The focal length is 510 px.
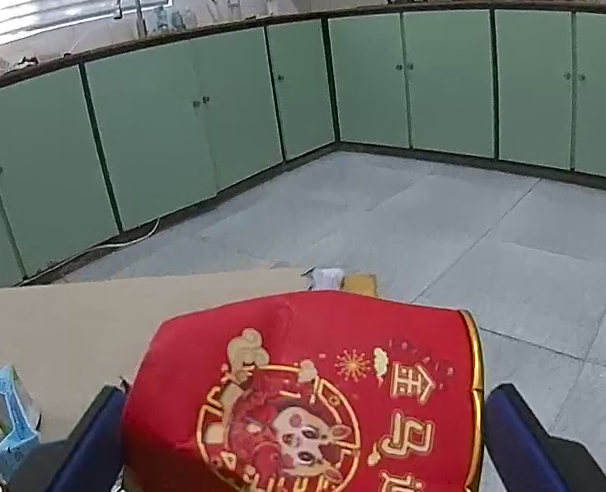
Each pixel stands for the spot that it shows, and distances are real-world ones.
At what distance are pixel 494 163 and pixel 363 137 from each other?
0.738 m

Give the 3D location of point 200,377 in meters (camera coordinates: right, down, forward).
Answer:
(-0.022, 0.028, 0.104)

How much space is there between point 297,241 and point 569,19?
54.70 inches

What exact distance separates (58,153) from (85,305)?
4.510 ft

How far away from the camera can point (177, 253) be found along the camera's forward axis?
1809mm

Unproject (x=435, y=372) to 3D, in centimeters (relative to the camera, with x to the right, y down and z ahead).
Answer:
(3.1, 3.0, 11.3)

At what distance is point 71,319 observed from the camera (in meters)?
0.466

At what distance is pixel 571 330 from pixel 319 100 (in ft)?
6.015

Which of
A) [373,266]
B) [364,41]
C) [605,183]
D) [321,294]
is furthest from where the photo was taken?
[364,41]

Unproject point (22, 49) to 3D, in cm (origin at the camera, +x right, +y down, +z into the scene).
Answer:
(-123.4, -87.4, 185.8)

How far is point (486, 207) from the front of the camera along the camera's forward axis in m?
1.831

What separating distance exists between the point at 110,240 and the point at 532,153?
1790 mm

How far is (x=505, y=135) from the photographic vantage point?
2062 mm

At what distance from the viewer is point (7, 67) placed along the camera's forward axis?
1.520m

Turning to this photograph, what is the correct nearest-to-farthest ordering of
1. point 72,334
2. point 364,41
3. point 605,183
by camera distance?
point 72,334 → point 605,183 → point 364,41

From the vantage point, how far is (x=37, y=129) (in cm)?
155.7

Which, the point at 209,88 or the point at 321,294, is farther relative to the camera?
the point at 209,88

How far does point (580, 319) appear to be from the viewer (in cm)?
113.2

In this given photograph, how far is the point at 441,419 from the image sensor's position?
10.5cm

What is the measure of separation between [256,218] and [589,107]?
1.435 meters

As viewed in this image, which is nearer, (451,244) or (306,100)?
(451,244)

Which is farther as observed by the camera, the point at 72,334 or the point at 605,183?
the point at 605,183

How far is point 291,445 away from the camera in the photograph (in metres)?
0.099
